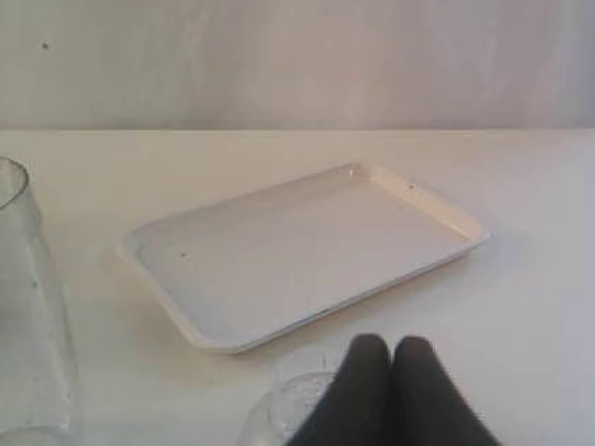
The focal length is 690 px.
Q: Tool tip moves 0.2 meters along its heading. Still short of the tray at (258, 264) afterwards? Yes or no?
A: yes
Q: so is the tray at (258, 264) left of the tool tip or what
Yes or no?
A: yes
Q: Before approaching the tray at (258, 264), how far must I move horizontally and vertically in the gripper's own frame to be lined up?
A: 0.088 meters to the left, 0.133 meters down
